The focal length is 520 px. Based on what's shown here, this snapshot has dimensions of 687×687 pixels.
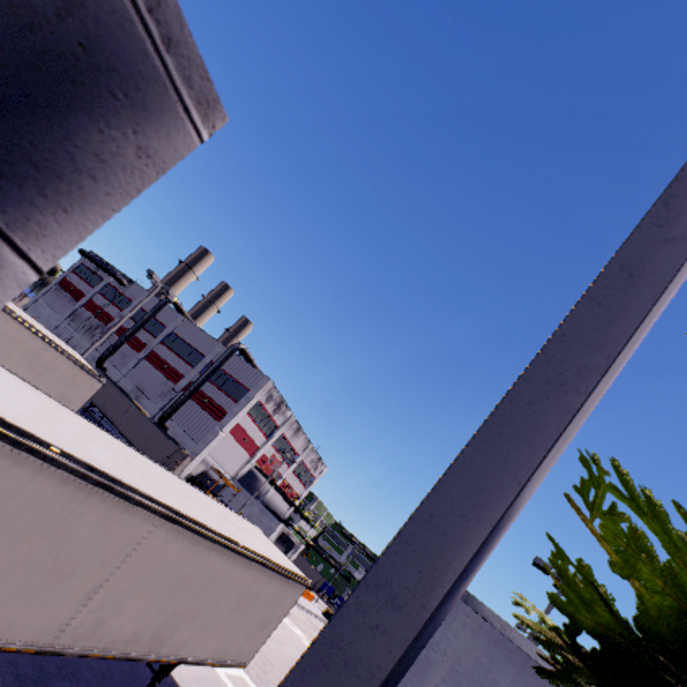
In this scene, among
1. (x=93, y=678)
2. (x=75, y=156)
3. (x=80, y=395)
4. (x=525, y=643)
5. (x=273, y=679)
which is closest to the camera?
(x=75, y=156)

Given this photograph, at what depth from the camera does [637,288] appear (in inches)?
61.4

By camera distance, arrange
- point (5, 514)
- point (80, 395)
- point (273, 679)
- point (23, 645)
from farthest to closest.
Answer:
point (273, 679)
point (80, 395)
point (23, 645)
point (5, 514)

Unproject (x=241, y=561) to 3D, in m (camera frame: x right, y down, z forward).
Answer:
(-2.24, 4.72, 10.97)

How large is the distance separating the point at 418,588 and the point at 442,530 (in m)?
0.15

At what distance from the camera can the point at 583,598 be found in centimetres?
153

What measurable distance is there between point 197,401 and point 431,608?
187ft

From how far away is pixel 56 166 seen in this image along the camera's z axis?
0.44 metres

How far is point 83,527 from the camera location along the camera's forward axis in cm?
714

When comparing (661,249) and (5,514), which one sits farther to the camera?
(5,514)

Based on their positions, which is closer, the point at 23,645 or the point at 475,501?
the point at 475,501

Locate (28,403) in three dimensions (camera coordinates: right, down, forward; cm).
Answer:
(-454, 88, 719)

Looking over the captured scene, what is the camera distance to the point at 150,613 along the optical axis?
9291mm

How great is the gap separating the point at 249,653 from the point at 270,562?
11.4 ft

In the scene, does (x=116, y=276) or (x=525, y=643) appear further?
(x=116, y=276)

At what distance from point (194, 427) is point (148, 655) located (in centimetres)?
4537

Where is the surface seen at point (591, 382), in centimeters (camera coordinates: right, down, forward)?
(65, 11, 142)

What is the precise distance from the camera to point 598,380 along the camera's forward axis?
4.66 ft

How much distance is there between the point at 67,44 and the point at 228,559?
11.4m

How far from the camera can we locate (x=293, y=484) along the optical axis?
6913 cm

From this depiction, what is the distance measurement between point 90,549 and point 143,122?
848 cm

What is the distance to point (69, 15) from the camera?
0.41 meters

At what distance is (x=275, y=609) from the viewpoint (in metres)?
13.5
